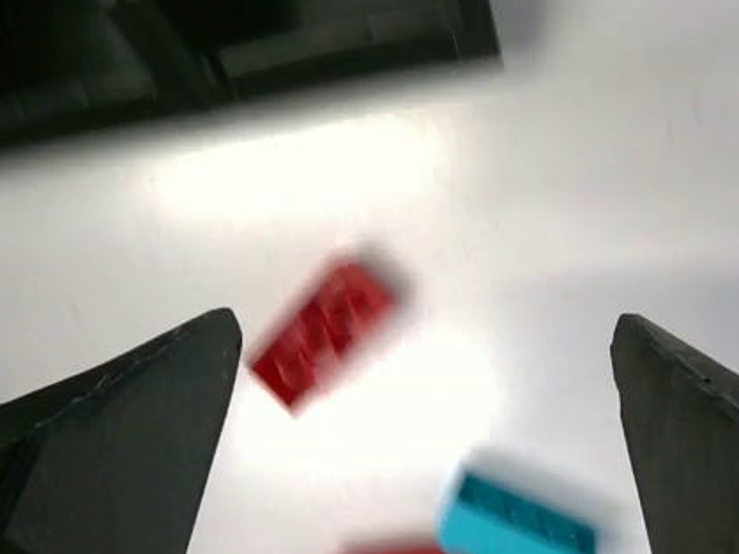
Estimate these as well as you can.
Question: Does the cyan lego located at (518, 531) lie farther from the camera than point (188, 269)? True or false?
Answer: False.

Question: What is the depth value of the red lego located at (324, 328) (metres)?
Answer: 0.294 metres.

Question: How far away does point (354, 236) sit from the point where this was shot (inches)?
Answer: 12.1 inches.

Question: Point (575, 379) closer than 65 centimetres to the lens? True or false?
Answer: True.

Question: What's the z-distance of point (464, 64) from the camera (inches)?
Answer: 10.0 inches.

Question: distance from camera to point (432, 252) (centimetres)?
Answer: 29.7 centimetres.

